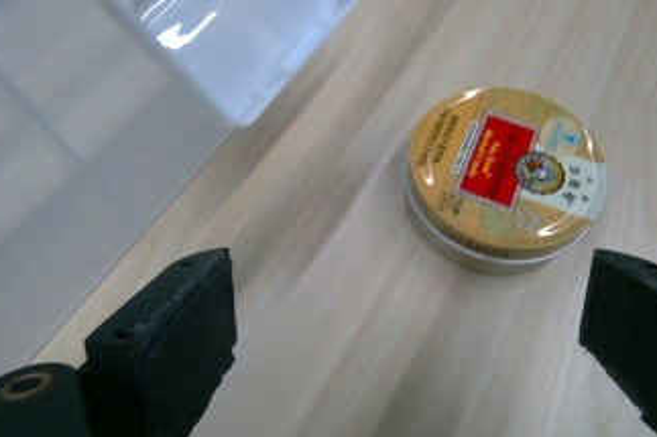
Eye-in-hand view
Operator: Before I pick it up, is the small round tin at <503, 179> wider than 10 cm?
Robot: no
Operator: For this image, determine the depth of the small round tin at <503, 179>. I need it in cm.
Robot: around 15.1 cm
